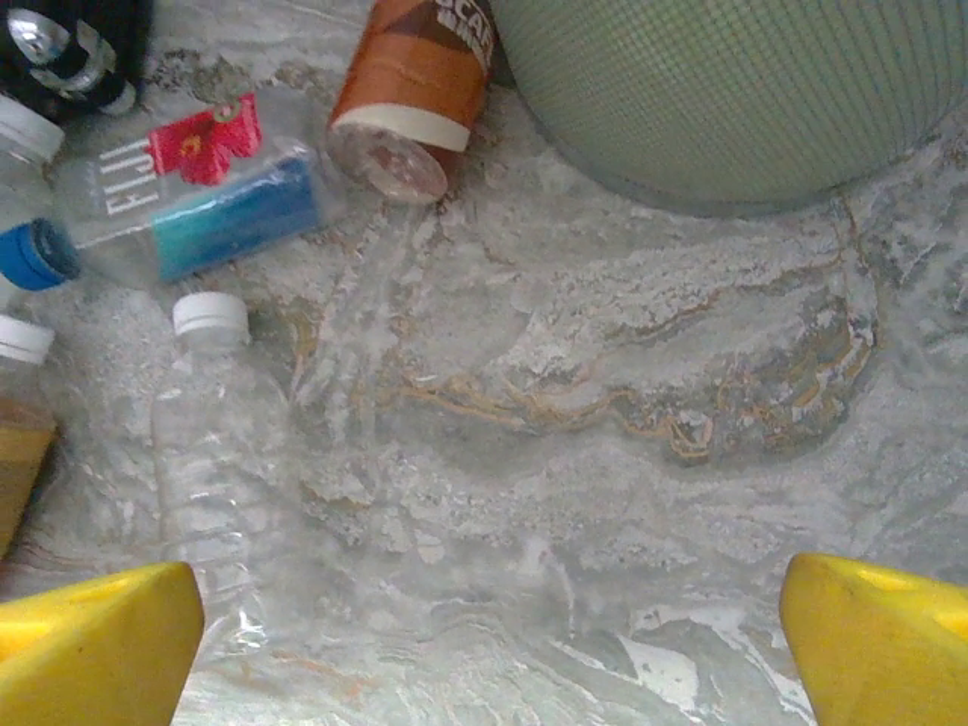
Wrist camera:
Question: To bring the bottle at (230,180) within the gripper's grasp, should the gripper travel toward the camera image's left side? Format: JSON
Answer: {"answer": "yes"}

Question: Because of the bottle at (230,180), which side of the frame is the safe lane, right or left? Format: JSON
Answer: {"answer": "right"}

